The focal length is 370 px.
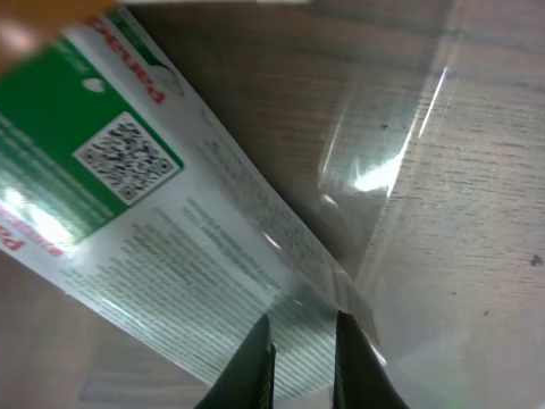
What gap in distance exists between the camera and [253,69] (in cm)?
8.9

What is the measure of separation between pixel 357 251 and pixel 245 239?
0.203 feet

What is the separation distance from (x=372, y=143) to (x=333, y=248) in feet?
0.140

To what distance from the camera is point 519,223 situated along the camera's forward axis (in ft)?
0.404

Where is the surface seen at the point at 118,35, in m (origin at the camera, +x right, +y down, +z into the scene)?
(-0.028, -0.031, 0.068)

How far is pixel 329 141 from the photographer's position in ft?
0.336

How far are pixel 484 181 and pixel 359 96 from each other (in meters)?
0.052

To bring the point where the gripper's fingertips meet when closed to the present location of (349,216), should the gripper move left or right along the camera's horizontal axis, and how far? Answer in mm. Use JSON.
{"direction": "right", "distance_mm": 21}

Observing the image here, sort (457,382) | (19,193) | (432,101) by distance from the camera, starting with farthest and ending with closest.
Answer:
(457,382) → (432,101) → (19,193)

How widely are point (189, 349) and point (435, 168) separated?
3.43 inches

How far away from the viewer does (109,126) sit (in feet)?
0.223

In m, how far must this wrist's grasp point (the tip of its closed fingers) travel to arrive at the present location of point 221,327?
0.017

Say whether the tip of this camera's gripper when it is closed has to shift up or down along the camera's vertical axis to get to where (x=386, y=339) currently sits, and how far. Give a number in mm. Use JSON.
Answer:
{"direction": "down", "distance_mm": 28}

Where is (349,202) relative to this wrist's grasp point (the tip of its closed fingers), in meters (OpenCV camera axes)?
(0.020, -0.035, 0.022)

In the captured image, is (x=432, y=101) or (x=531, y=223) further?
(x=531, y=223)

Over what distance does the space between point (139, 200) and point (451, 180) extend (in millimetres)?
90

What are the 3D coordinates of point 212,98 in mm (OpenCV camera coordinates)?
(-15, -27, 93)

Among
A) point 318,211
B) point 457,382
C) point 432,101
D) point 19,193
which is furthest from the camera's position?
point 457,382

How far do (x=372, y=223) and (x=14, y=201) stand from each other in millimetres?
98

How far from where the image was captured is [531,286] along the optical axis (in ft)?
0.483

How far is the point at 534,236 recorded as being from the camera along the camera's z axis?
0.418ft

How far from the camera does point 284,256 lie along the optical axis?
88mm

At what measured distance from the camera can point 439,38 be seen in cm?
8.4

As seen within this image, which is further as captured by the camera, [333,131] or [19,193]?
[333,131]

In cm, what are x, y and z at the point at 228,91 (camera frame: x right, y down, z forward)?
(-1.1, -2.8, 9.2)

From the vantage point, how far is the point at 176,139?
0.071 metres
